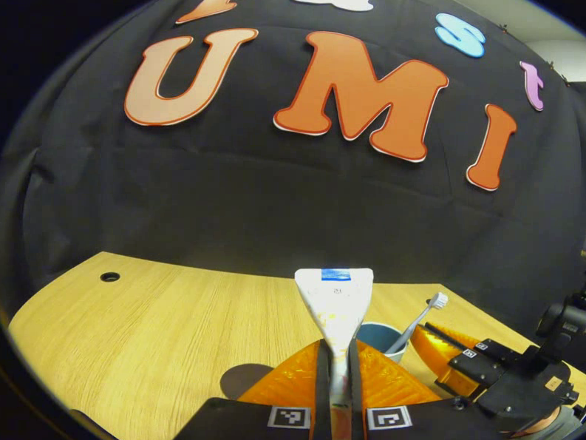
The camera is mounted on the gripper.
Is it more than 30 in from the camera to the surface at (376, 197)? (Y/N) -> N
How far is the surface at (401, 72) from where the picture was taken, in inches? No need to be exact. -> 17 in
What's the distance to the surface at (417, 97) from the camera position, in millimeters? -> 445 mm
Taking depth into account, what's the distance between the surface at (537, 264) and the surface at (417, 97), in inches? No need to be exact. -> 27 in
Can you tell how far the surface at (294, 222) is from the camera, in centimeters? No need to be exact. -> 55 cm
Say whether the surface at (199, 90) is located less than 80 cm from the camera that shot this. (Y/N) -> Y
